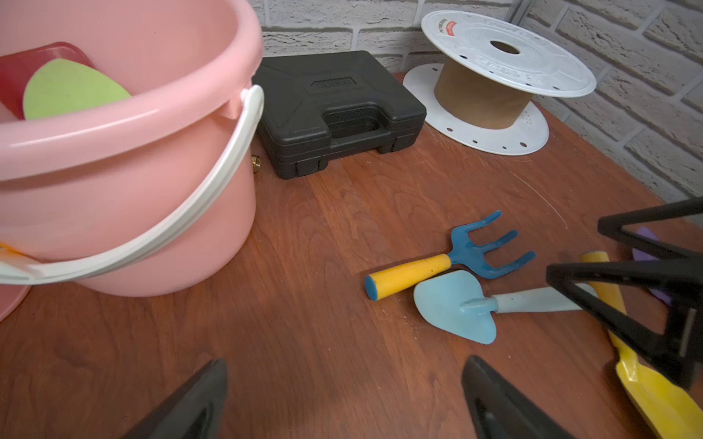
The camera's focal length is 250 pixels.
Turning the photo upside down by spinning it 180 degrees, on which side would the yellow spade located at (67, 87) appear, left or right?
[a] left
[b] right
b
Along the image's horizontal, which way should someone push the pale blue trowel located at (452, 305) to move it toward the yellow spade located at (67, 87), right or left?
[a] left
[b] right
a
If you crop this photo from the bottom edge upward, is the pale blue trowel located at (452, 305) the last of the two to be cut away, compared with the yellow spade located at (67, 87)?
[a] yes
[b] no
b
